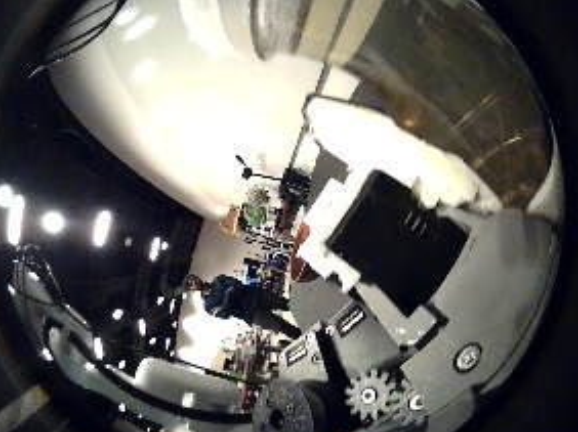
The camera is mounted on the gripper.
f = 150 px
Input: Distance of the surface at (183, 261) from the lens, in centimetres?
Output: 484.7 centimetres
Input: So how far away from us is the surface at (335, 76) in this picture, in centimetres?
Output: 48.2 centimetres
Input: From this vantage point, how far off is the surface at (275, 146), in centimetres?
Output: 102.8 centimetres
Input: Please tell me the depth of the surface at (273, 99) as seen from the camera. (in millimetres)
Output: 661 millimetres
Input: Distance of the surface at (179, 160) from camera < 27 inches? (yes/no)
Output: No
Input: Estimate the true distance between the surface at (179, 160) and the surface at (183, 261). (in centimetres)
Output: 471.4 centimetres
